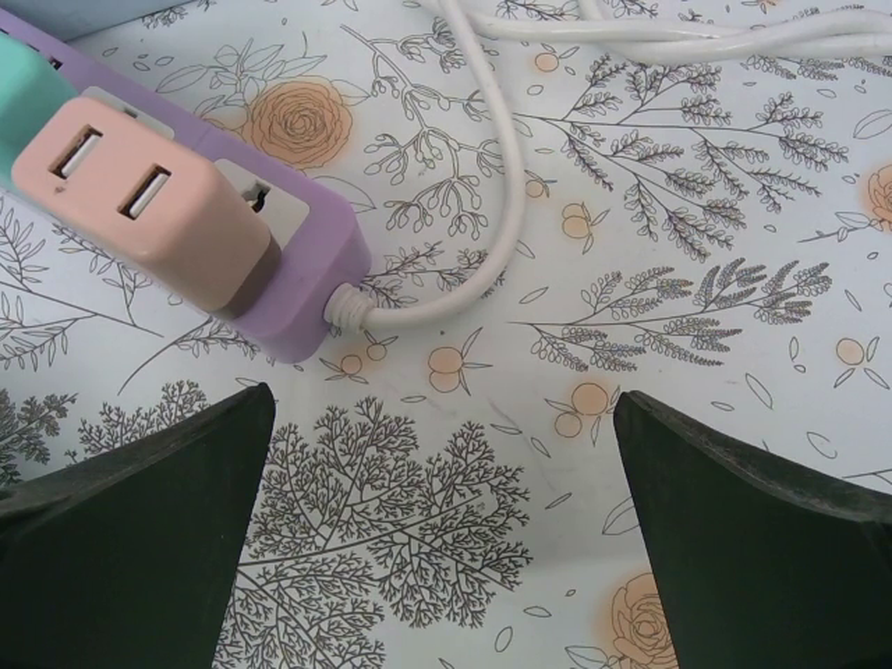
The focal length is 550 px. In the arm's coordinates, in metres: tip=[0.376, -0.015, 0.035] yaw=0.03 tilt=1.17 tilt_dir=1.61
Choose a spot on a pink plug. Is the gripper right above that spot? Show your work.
Pink plug: pixel (148, 195)
Going straight down, the gripper lands at: (443, 416)
Offset right in the picture ≈ -0.058 m
Offset up in the picture ≈ 0.033 m
Picture right, in the arm's axes = (cos(yaw), sin(yaw)) = (cos(0.03), sin(0.03)) = (1.000, 0.030)
Picture up, in the arm's axes = (-sin(yaw), cos(yaw)) = (-0.030, 1.000)
Move = offset right × picture right + offset up × picture up = -0.058 × (1.000, 0.030) + 0.033 × (-0.030, 1.000) = (-0.059, 0.031) m
Goal = tip + move = (0.376, -0.015) + (-0.059, 0.031) = (0.317, 0.016) m
Length of the move = √((-0.059)² + 0.031²) = 0.067 m
Lined up (within 0.02 m)? 0.067 ≥ 0.02, so no
